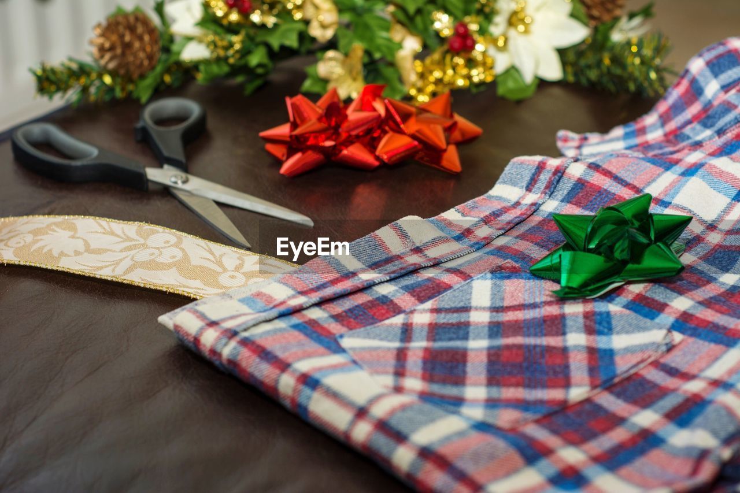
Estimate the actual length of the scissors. 18 cm.
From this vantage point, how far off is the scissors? 67 cm.
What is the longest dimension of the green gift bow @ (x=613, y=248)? 8 cm.
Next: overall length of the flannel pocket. 15 cm.
